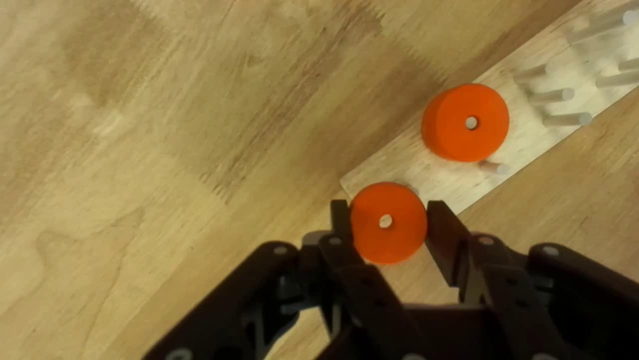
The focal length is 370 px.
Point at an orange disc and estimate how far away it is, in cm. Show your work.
Location: (390, 245)
Opposite edges: (389, 182), (389, 264)
Apparent size = 264 - 182 = 82 px
True size ≈ 3.5 cm
Distance from the camera = focal length * true size / apparent size = 370 * 3.5 / 82 = 15.8 cm
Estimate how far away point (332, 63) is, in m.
0.20
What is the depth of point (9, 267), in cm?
21.0
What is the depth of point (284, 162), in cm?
20.6
